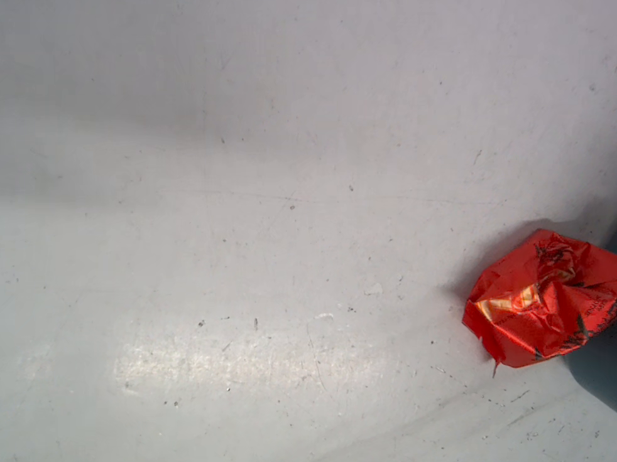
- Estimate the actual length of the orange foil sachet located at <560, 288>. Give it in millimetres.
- Around 72 mm long.
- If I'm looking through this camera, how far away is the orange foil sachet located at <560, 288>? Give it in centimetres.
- It's roughly 19.8 cm from the lens.
